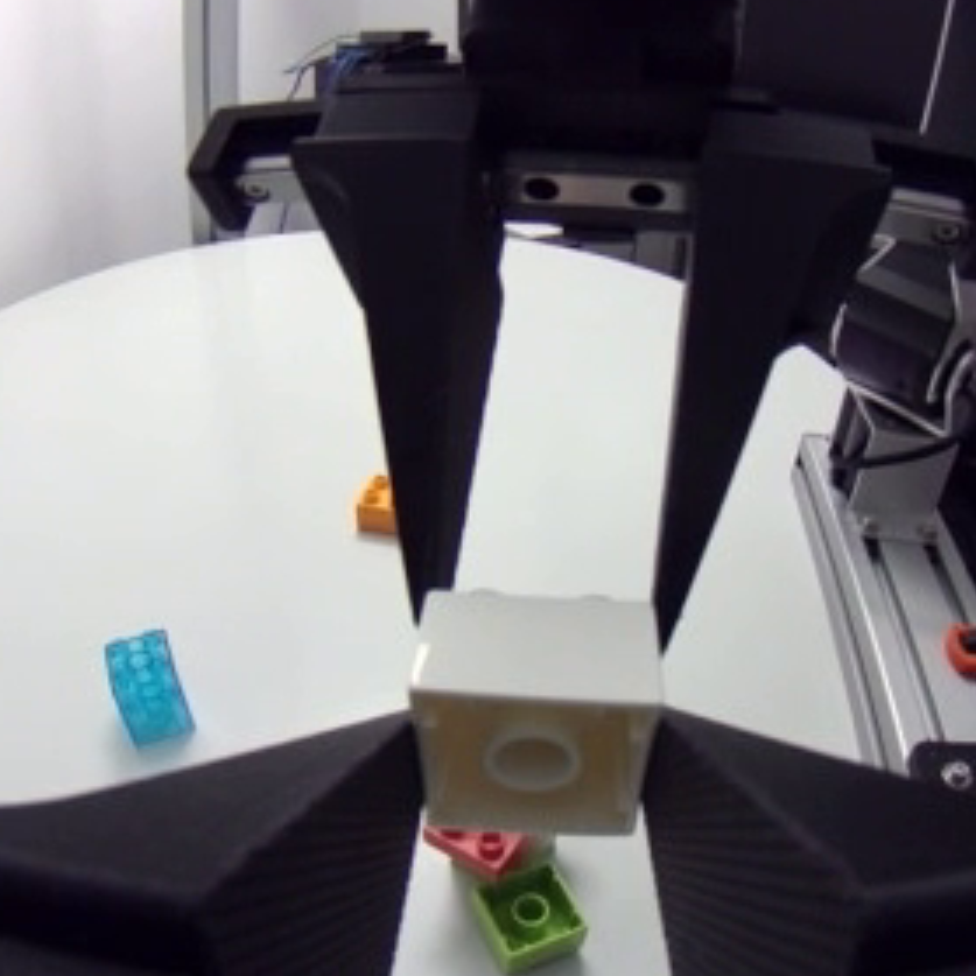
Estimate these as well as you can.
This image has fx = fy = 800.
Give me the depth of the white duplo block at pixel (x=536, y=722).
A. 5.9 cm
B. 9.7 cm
B.
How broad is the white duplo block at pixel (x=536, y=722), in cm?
3.0 cm
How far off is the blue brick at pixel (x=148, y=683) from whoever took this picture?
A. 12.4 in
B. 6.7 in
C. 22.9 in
A.
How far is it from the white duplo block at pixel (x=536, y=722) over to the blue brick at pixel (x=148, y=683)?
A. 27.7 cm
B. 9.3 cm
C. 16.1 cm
A.
